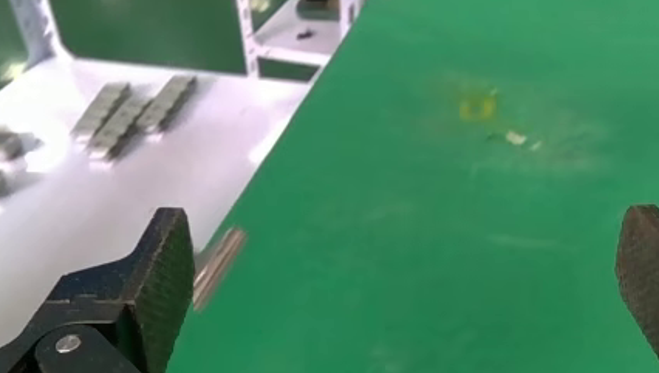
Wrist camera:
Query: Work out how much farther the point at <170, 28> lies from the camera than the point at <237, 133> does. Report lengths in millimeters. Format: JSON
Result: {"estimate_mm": 1615}
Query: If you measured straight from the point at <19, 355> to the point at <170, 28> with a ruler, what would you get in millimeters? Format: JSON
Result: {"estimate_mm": 2447}
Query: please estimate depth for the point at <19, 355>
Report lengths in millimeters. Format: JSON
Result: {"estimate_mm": 108}
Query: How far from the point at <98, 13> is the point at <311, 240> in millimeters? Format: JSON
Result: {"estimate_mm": 2344}
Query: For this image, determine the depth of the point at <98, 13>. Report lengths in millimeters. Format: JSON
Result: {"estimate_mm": 2558}
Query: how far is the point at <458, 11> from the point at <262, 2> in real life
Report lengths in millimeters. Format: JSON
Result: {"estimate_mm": 1748}
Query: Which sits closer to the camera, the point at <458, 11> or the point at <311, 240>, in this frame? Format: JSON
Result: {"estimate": "point at <311, 240>"}
